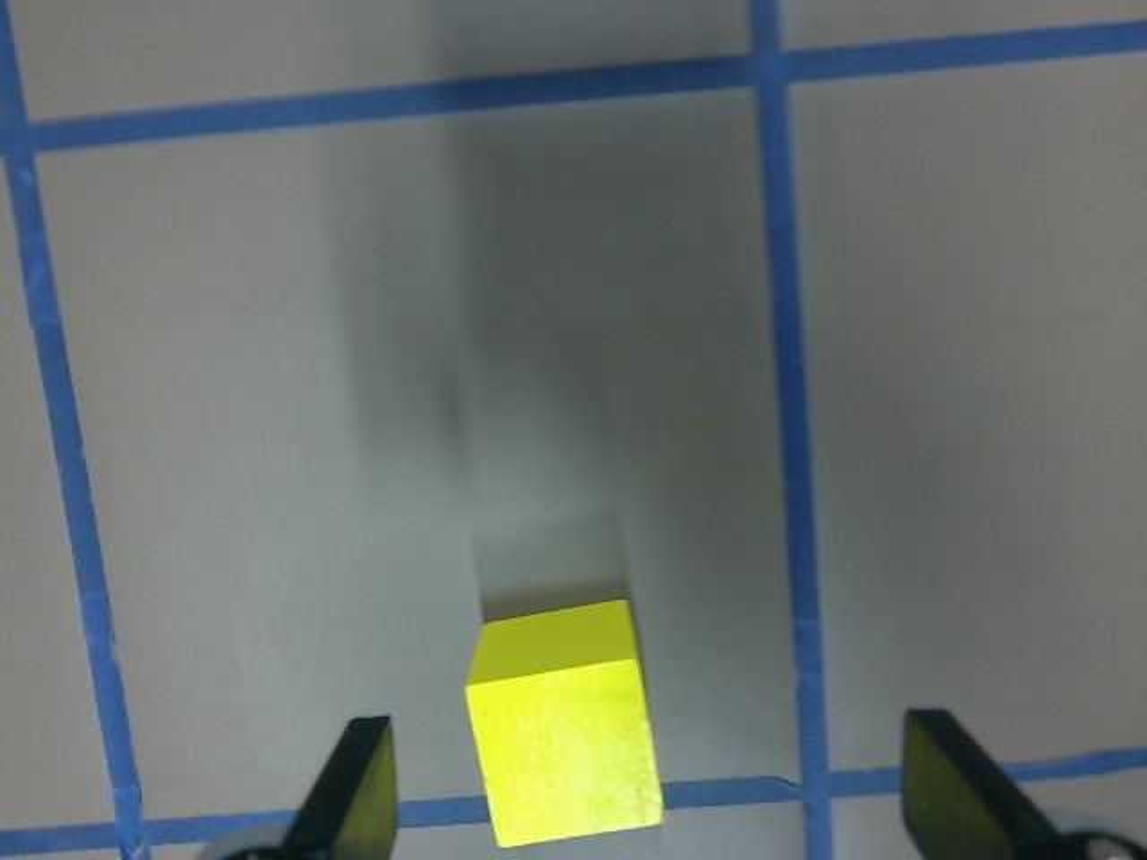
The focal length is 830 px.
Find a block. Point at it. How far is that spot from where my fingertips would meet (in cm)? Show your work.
Where the fingertips would meet: pixel (642, 731), depth ≈ 16.0 cm
Block: pixel (556, 690), depth ≈ 23.5 cm
Ahead = object depth − fingertip depth = 23.5 − 16.0 = 7.5 cm
Right of the fingertips ≈ -1.9 cm
Down from the fingertips ≈ 1.5 cm
Total distance = √(ahead² + right² + down²) = √(7.5² + (-1.9)² + 1.5²) = 7.9 cm
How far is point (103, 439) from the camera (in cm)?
27.1
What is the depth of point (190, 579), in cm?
27.8
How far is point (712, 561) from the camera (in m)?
0.28
